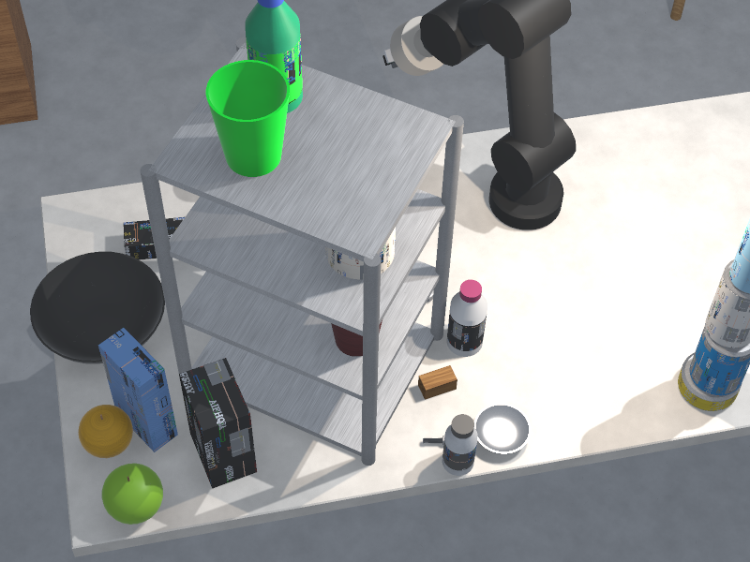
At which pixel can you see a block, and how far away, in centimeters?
(437, 382), 198.1 centimeters

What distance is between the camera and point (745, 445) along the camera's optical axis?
2932 mm

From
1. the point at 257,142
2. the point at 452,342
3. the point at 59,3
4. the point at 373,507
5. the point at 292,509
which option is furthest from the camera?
the point at 59,3

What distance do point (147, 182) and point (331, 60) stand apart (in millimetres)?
1966

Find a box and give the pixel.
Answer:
(139, 388)

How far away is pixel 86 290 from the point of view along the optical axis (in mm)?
2081

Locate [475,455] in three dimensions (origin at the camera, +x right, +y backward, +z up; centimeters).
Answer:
(13.8, -194.7, -23.9)

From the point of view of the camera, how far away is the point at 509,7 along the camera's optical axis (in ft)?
6.145

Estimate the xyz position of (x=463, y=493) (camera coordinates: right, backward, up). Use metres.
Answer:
(0.178, -2.861, -0.427)

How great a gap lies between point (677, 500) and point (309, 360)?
1276 mm

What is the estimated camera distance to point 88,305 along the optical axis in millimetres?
2076

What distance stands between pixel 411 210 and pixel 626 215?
1.720 ft

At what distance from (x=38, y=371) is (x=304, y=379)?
3.884ft

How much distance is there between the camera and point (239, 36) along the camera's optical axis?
3586 millimetres

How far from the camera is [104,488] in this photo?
1848 millimetres

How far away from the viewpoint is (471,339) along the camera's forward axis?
2002 mm

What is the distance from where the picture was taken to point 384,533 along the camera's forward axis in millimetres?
2808

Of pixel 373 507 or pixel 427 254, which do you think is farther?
pixel 373 507

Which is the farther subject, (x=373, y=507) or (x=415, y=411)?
(x=373, y=507)
